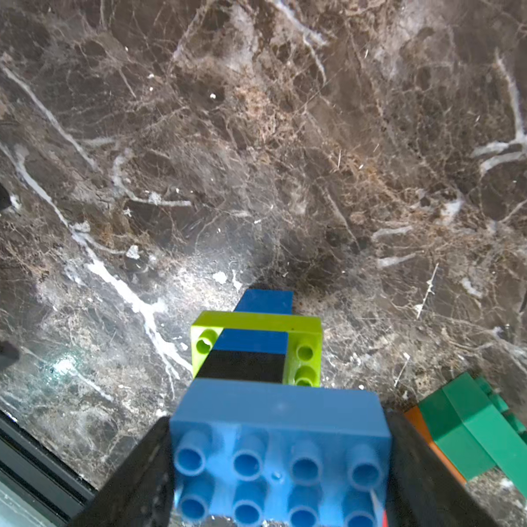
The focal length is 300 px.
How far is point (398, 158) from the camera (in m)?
0.172
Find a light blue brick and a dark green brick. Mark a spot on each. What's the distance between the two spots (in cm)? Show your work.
Light blue brick: at (280, 410), depth: about 9.0 cm
Dark green brick: at (472, 424), depth: about 16.6 cm
Gap across the image: about 11.6 cm
Depth gap = 16.6 - 9.0 = 7.6 cm
Total distance = sqrt(gap across the image^2 + depth gap^2) = sqrt(11.6^2 + 7.6^2) = 13.9 cm
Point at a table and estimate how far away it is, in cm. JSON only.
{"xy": [317, 136], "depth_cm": 17.5}
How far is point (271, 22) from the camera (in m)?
0.166
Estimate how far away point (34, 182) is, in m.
0.204
